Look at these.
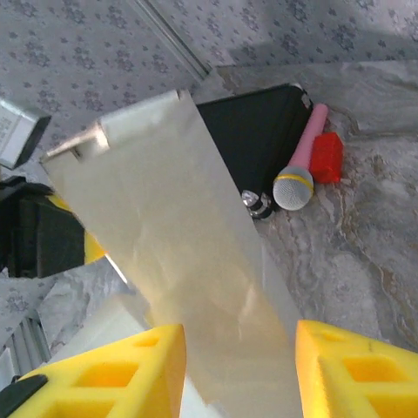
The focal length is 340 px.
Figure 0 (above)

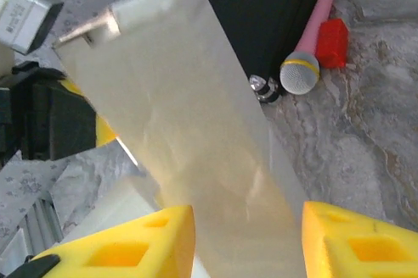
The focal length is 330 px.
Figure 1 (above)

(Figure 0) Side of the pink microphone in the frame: right.
